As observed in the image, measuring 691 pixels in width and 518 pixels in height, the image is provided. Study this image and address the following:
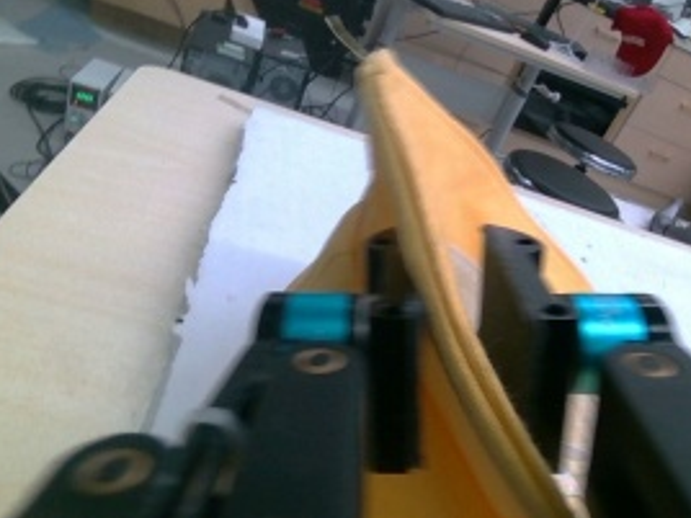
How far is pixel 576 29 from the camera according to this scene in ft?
6.514

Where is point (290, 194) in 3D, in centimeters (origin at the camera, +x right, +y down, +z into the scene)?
(-3.3, -4.0, 35.1)

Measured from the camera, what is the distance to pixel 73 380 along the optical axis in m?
0.214

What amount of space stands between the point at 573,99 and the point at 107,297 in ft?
9.951

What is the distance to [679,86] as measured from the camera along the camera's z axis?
273.7cm

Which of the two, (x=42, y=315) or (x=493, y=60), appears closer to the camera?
(x=42, y=315)

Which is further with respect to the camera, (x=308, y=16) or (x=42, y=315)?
(x=308, y=16)

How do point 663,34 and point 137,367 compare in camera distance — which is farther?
point 663,34

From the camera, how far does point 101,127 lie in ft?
1.227

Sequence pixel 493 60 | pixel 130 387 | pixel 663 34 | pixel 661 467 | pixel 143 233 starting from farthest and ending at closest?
pixel 493 60, pixel 663 34, pixel 143 233, pixel 130 387, pixel 661 467

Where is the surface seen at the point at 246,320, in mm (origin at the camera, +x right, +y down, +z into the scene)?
(-42, 27, 247)

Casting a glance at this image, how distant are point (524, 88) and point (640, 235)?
1.689m

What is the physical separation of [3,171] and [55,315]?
1.338 metres

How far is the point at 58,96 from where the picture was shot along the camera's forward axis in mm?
1724

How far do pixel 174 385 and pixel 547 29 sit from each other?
2.182 m

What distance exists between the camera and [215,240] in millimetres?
286

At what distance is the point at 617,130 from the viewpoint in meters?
2.867

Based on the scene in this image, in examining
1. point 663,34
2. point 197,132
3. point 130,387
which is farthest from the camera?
point 663,34

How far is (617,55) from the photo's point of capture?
1.717 m

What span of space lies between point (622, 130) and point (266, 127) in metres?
2.955

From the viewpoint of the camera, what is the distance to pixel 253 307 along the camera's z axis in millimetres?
255

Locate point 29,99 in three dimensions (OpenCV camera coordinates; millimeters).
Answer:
(-892, -455, 1655)

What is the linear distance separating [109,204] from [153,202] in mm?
23
